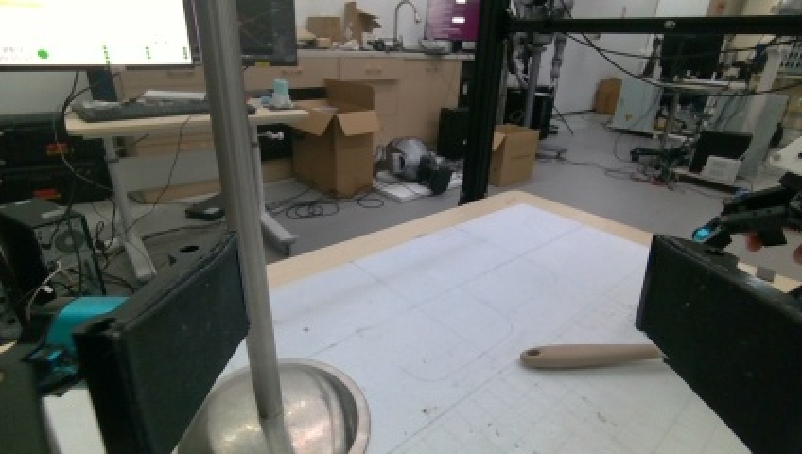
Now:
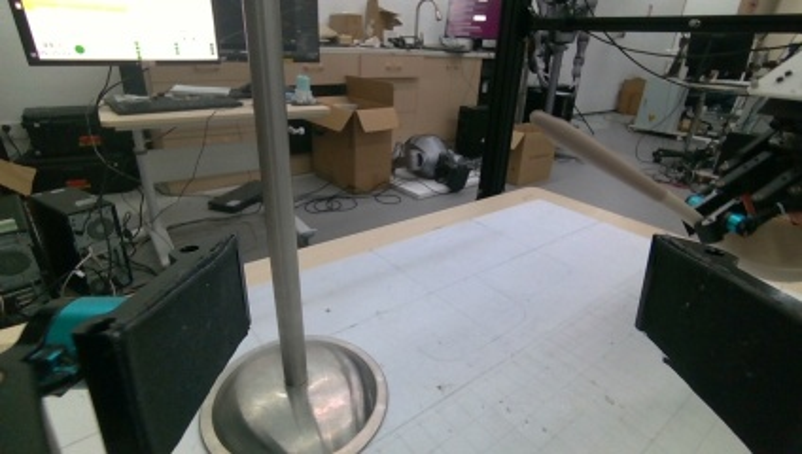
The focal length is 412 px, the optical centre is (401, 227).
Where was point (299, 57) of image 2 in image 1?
[277, 61]
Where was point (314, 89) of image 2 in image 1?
[293, 93]
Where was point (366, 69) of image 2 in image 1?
[345, 71]
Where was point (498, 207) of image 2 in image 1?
[481, 212]
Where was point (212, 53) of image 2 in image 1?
[186, 57]
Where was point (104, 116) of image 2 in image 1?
[71, 123]
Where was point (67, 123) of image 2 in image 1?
[33, 131]
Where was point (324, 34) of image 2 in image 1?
[302, 37]
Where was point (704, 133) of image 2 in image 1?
[679, 131]
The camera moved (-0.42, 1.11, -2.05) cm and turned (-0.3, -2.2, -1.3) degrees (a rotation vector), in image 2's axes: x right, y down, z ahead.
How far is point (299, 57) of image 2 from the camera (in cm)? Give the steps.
Same point in image 1: (277, 61)
Lens distortion: small
Without the rotation = (277, 61) rotated by (0.3, 2.2, 1.3) degrees = (298, 58)
Disparity in x = 298 - 299 = -1 px, too small to triangulate
Depth by eye ≈ 190.8 cm
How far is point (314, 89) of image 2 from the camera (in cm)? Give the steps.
Same point in image 1: (293, 93)
Lens distortion: small
Without the rotation = (293, 93) rotated by (0.3, 2.2, 1.3) degrees = (313, 90)
Disparity in x = 313 - 314 = -1 px, too small to triangulate
Depth by eye ≈ 280.0 cm
